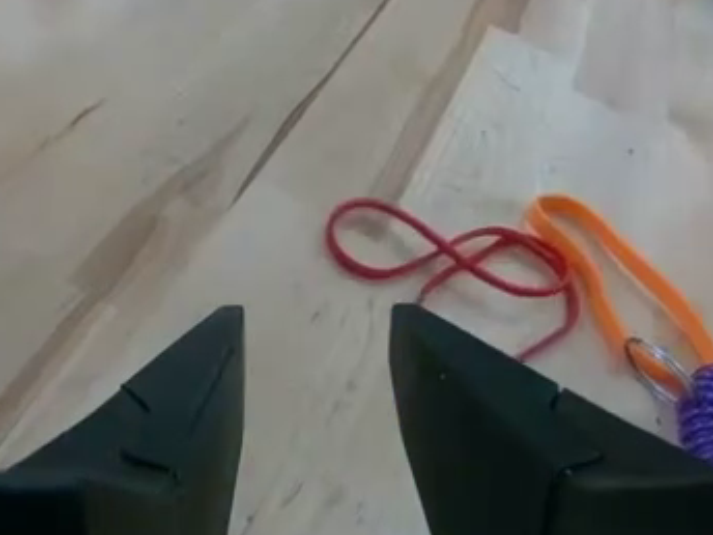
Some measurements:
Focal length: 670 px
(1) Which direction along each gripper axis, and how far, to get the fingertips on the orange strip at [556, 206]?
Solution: 9.3 cm to the right, 2.3 cm down, 12.5 cm forward
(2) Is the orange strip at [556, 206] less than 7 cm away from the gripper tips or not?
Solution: No
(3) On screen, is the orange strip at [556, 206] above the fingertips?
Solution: Yes
